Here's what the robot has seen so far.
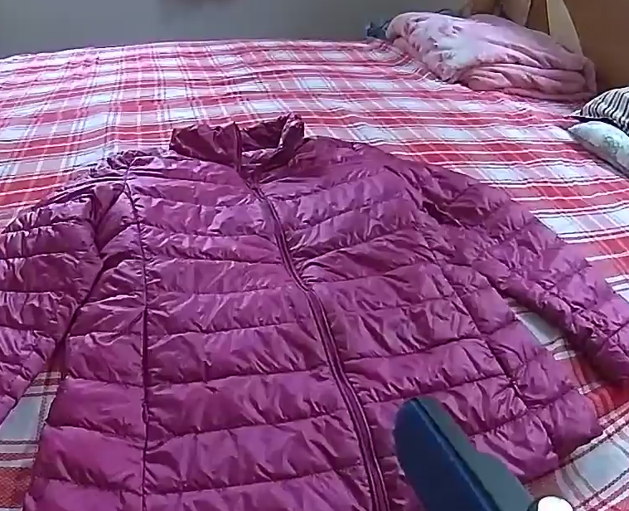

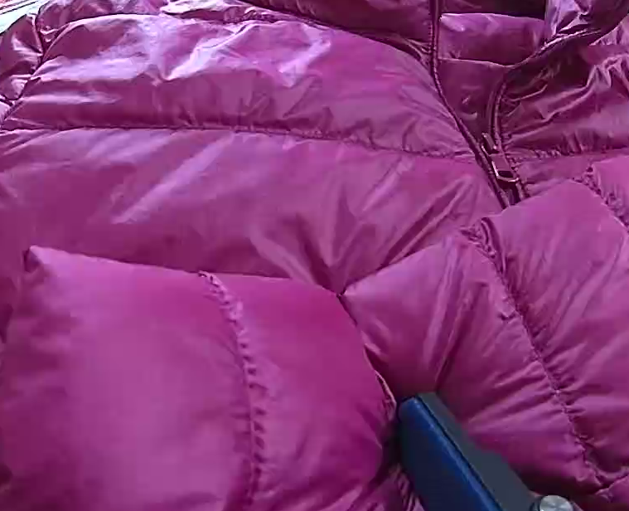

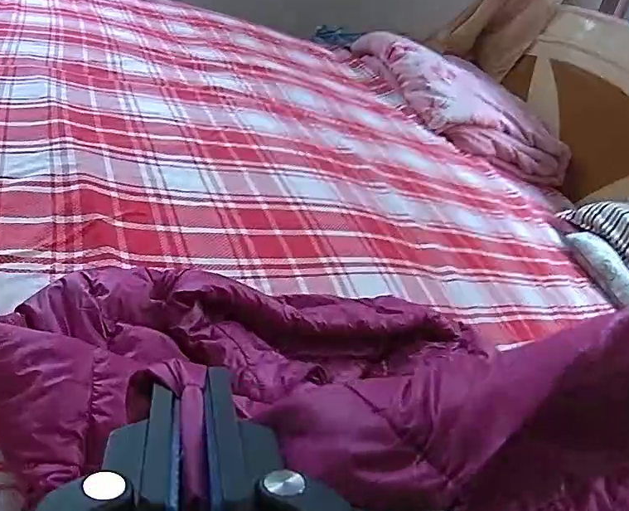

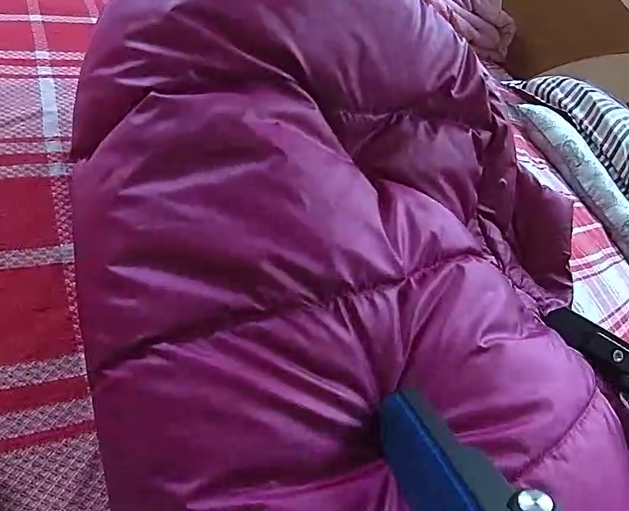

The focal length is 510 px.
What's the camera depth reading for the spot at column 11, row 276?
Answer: 13.8 cm.
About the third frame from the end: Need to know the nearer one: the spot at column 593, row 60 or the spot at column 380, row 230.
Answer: The spot at column 380, row 230.
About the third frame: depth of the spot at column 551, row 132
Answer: 140.2 cm.
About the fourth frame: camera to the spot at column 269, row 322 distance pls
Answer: 10.9 cm.
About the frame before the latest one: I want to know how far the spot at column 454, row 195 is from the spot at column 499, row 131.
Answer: 44.8 cm.
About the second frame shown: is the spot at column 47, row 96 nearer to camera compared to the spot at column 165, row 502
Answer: No.
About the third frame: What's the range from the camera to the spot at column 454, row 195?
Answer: 86.4 cm.
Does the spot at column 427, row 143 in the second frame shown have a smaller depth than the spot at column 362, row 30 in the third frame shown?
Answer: Yes.
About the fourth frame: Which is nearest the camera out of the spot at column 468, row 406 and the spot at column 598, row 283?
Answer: The spot at column 468, row 406.
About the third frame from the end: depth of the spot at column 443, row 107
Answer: 16.0 cm.
